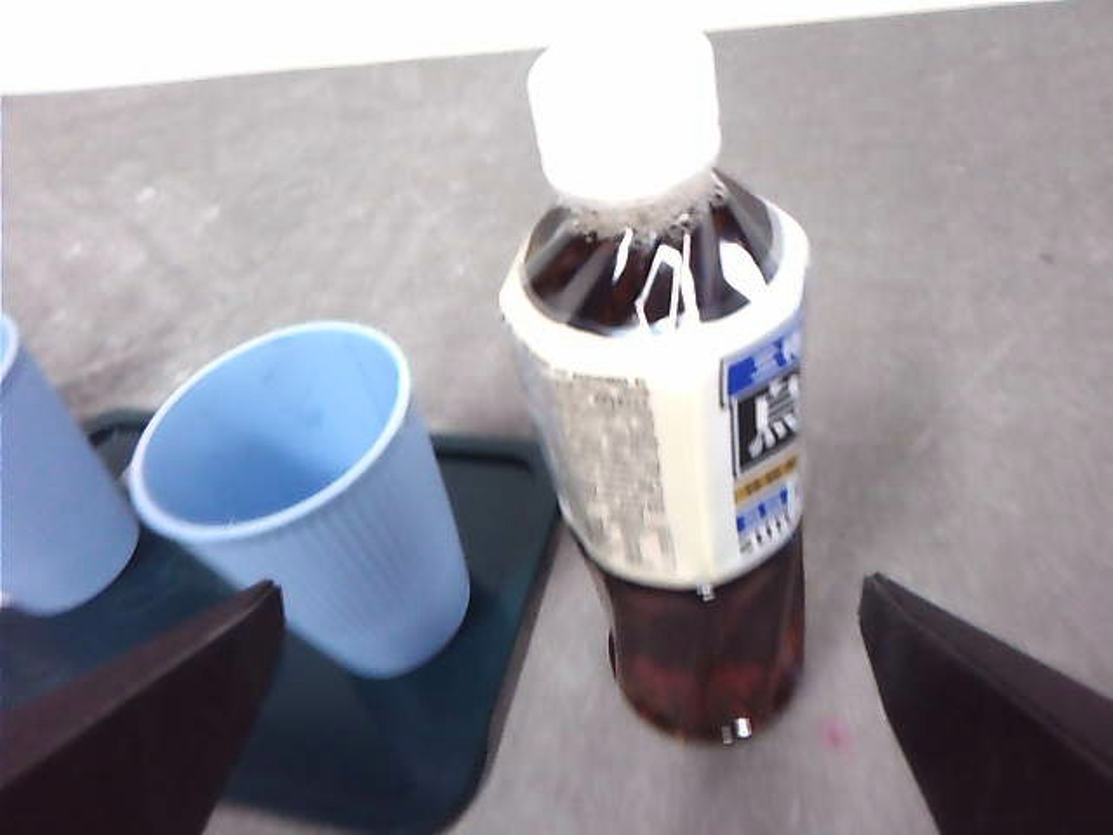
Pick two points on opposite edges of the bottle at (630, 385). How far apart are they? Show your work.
True size ≈ 5.7 cm
Edges: (524, 384), (801, 387)
Apparent size = sqrt((801 - 524)^2 + (387 - 384)^2) = 277 px
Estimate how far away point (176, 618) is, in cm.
31.6
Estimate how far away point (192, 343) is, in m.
0.446
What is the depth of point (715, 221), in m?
0.145
